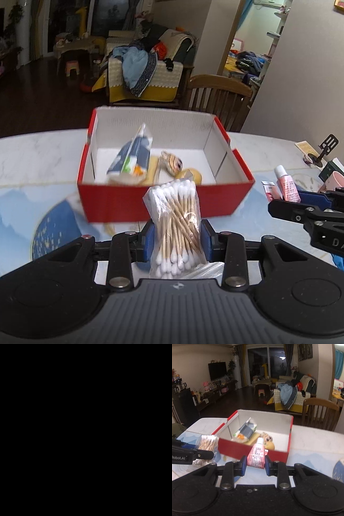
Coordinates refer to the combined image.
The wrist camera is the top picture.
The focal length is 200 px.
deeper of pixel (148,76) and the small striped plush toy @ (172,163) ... pixel (148,76)
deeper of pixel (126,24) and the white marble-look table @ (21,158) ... pixel (126,24)
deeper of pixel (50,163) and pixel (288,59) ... pixel (288,59)
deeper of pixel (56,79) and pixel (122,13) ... pixel (122,13)
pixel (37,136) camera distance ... 17.5 inches
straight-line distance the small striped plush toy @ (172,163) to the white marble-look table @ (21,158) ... 14.5 inches
